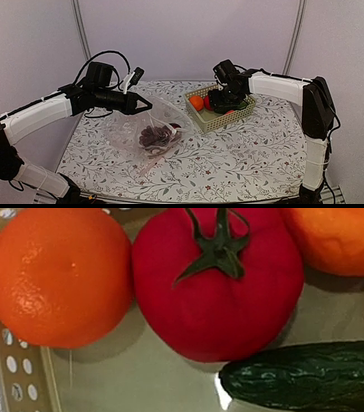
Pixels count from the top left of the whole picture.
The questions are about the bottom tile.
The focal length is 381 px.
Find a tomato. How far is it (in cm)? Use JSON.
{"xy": [217, 274], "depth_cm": 15.0}
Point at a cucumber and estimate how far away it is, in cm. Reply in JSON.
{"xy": [342, 378], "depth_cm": 16.4}
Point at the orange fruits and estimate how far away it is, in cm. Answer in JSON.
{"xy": [58, 272], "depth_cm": 15.0}
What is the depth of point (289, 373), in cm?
16.8
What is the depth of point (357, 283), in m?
0.21
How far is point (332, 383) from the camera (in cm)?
16.5
